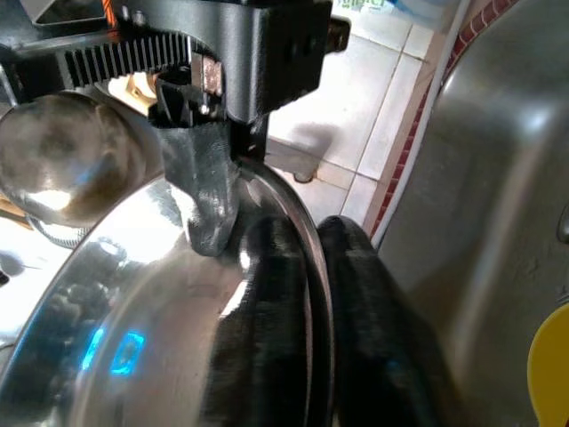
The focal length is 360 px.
Is the camera more than 0.19 metres away from the spot at (548, 147)?
Yes

is the spot at (393, 165) nearer to camera compared to the spot at (164, 306)
No

Camera distance of the spot at (420, 199) in metres?
From where the picture was taken, the spot at (420, 199) is about 0.450 metres away.

